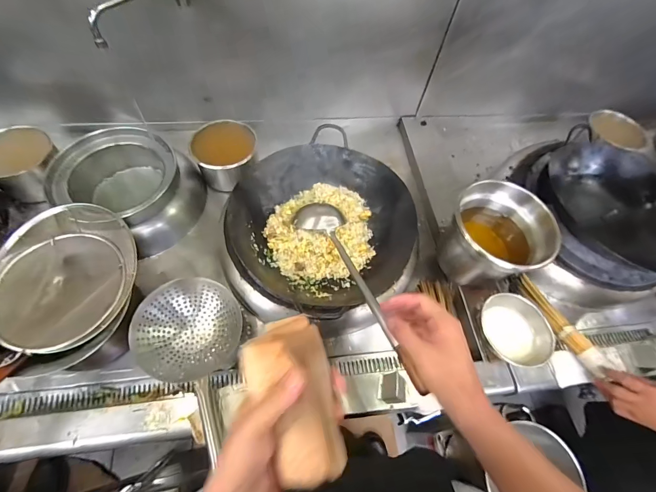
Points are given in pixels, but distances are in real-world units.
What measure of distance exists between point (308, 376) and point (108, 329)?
50.5 cm

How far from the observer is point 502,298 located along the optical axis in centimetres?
77.9

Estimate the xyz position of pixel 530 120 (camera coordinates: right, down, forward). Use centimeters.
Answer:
(76.0, -47.1, 119.4)

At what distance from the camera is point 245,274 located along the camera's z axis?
2.475ft

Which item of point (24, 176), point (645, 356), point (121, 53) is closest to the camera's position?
point (645, 356)

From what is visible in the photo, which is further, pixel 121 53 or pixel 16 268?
pixel 121 53

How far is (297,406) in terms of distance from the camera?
0.292m

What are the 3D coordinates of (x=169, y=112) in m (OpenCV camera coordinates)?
(-0.524, -0.441, 1.054)

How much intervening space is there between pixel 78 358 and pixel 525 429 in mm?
1085

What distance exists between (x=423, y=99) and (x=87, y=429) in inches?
49.35

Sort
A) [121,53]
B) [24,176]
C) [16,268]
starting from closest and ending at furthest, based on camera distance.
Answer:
[16,268]
[24,176]
[121,53]

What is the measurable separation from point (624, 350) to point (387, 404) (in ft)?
1.977

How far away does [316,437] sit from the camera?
0.946ft

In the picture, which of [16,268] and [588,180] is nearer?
[16,268]

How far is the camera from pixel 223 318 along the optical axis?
30.66 inches

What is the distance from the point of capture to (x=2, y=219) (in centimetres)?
79.8

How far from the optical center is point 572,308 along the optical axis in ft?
2.852

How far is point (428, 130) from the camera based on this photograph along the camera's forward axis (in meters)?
1.103

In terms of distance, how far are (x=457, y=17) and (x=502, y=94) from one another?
414mm

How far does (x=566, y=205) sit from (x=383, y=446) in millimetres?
1077

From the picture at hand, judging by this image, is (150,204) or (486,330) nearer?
(486,330)

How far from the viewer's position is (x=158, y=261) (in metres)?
0.841

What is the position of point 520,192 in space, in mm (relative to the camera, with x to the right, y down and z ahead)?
(457, -127, 757)
